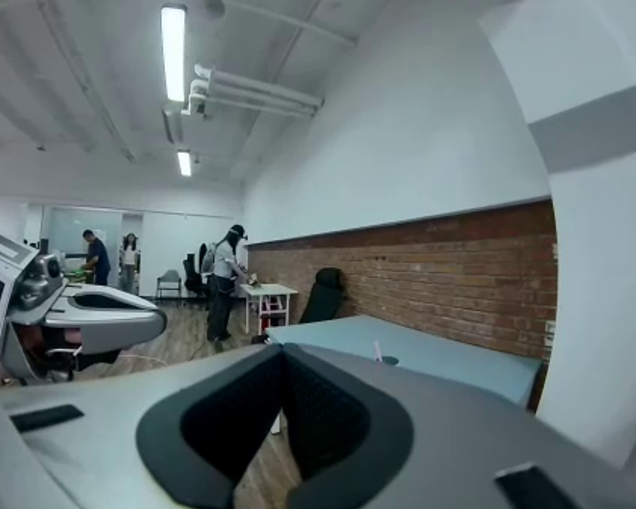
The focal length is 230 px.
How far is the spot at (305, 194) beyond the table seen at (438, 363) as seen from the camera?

138 cm

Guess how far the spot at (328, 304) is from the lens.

185 cm

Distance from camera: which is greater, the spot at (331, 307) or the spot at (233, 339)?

the spot at (233, 339)

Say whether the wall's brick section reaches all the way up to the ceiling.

No, the upper part of the wall is plain white.

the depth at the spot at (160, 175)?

406 cm

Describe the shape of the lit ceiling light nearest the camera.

Long, narrow rectangle

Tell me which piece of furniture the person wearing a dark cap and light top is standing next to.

The person is standing next to a small white table.

